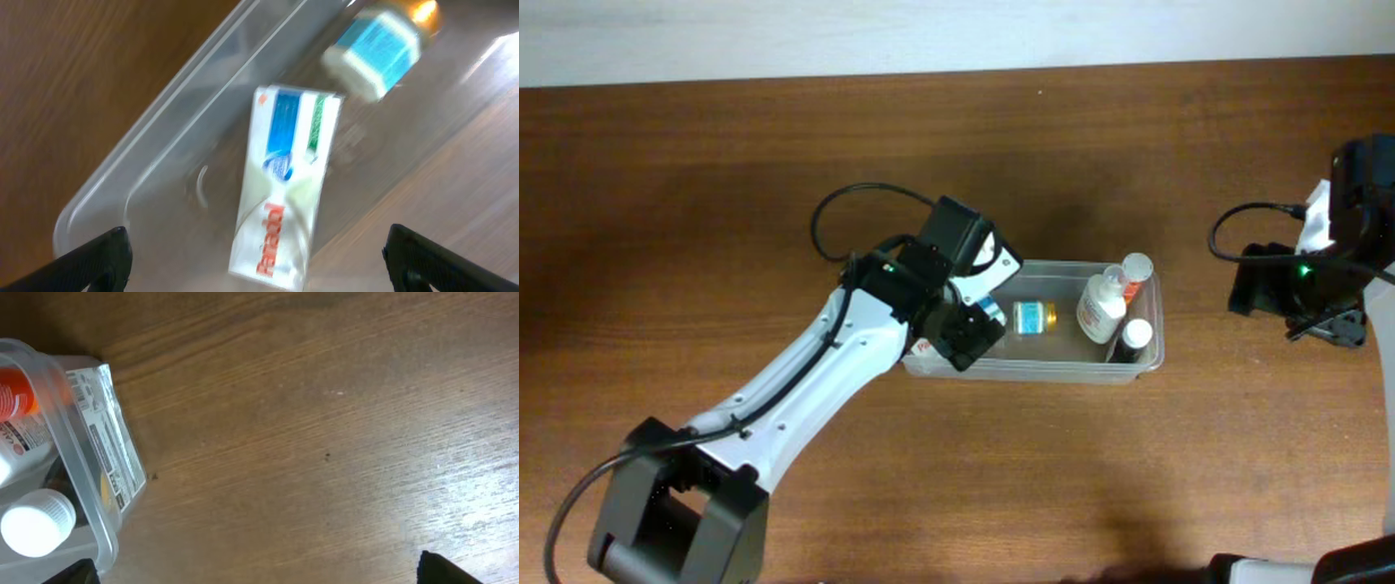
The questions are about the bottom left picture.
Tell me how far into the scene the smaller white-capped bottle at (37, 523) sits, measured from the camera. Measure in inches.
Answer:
Roughly 7 inches from the viewpoint.
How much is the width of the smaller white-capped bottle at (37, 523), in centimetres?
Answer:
Approximately 4 centimetres.
